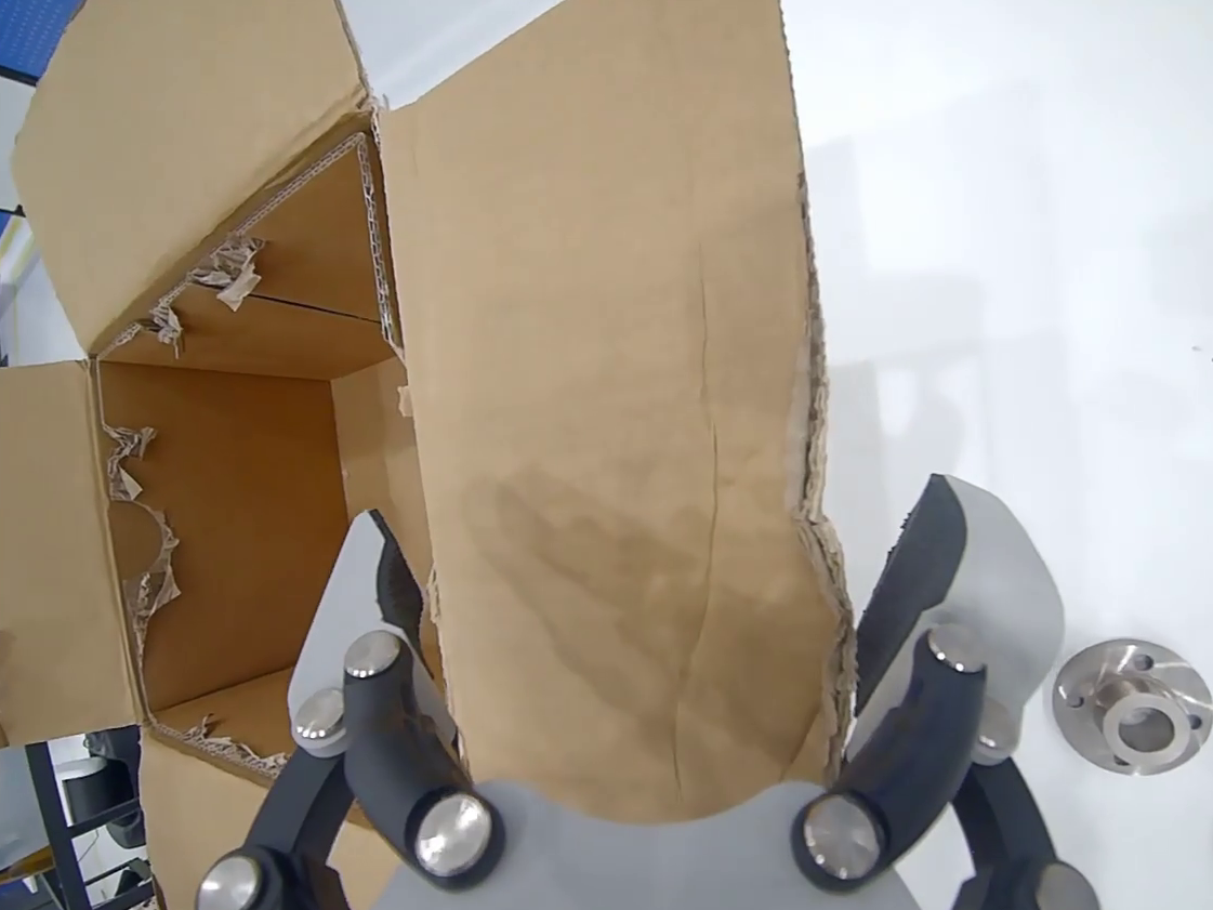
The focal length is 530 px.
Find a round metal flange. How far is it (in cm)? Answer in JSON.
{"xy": [1134, 708], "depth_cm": 19.4}
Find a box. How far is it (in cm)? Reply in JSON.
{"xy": [585, 232], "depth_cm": 12.5}
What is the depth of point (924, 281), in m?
0.23
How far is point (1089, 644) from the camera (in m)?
0.22
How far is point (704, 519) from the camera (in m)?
0.12
